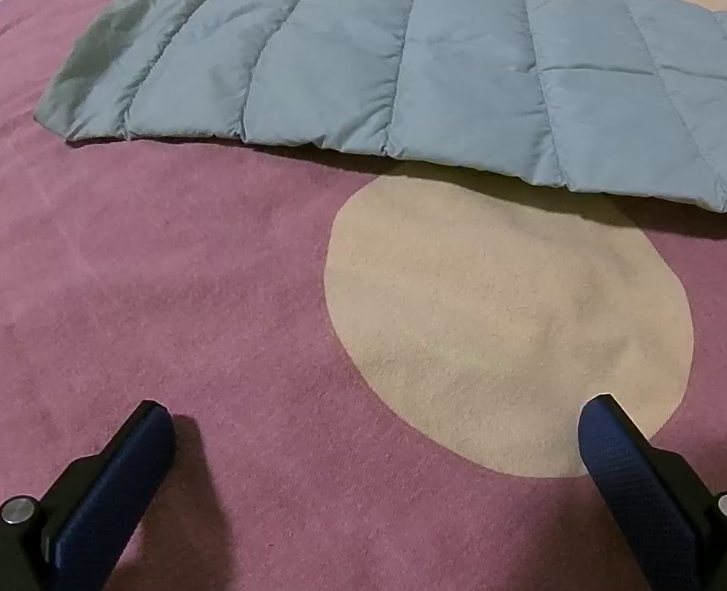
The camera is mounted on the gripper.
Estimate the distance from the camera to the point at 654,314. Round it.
Estimated at 12 cm.
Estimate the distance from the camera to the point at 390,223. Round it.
Estimated at 15 cm.
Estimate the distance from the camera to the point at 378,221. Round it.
Estimated at 15 cm.
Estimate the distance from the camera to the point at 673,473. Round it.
Estimated at 7 cm.
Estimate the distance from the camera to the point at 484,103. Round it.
Estimated at 15 cm.
